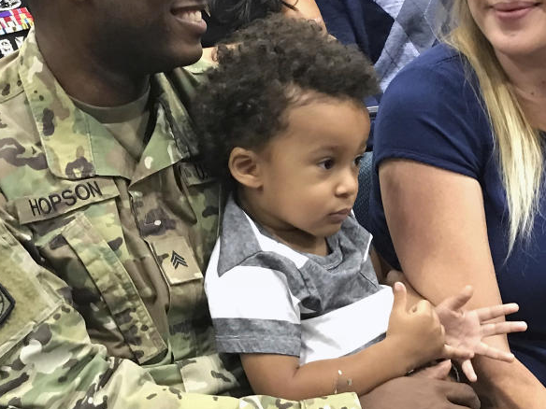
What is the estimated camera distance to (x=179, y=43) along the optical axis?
5.51ft

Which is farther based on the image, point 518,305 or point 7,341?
point 518,305

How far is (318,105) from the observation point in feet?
5.73

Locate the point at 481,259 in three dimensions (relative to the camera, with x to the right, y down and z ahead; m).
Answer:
(0.36, 0.10, 1.78)

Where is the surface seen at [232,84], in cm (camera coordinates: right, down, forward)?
(-7, -21, 176)

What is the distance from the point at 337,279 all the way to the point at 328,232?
89 mm

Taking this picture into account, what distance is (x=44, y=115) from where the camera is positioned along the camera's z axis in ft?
5.38

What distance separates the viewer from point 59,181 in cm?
160

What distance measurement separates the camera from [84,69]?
1688 millimetres

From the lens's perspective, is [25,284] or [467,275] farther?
[467,275]

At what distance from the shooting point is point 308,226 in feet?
5.76

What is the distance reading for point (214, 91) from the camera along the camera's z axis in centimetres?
178

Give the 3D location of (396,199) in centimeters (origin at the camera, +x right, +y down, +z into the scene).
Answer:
(23, -1, 186)

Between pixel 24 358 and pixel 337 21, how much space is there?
1761mm

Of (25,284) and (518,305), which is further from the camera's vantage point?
(518,305)

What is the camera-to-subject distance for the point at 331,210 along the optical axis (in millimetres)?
1748

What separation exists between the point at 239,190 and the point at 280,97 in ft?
0.62

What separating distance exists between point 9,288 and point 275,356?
43cm

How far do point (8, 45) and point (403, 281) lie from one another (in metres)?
1.44

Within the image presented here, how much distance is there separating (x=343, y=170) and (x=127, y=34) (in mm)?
442

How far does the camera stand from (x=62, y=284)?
5.07ft
